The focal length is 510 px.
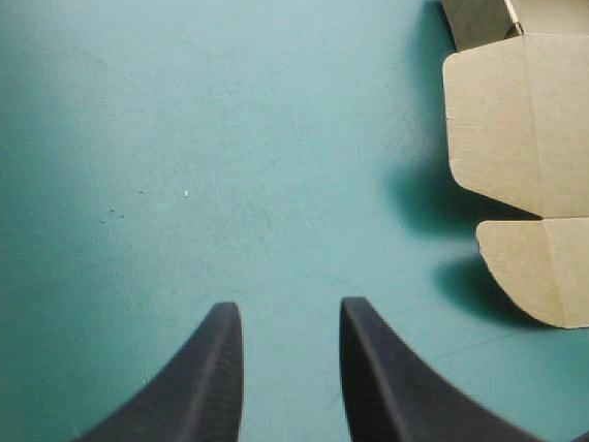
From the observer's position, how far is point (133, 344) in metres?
0.39

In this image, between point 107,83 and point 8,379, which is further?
point 107,83

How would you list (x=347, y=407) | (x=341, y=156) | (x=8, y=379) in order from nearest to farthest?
1. (x=347, y=407)
2. (x=8, y=379)
3. (x=341, y=156)

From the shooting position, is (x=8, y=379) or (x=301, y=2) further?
(x=301, y=2)

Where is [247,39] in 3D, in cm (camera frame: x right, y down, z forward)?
(-5.2, -20.2, 56.2)

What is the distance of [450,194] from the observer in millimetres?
498

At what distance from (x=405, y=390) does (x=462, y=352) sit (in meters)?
0.38

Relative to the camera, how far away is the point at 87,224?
1.406 ft

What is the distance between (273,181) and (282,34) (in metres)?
0.20

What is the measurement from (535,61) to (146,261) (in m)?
0.37

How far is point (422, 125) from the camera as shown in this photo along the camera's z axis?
1.759ft

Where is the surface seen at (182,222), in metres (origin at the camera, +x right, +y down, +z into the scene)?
(-0.098, 0.001, 0.443)

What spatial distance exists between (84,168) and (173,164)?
7.7 cm

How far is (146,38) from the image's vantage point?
0.54 meters

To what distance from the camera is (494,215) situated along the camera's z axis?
49.4 cm

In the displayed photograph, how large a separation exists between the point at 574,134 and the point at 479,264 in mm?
133

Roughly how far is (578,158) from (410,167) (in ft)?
0.47

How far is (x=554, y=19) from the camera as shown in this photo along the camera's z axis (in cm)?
60.9

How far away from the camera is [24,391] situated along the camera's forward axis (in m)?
0.36

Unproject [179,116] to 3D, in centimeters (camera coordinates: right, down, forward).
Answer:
(-11.3, -10.3, 49.7)

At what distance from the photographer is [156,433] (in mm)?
69

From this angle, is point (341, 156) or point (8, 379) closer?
point (8, 379)

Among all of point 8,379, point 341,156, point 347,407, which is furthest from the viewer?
point 341,156
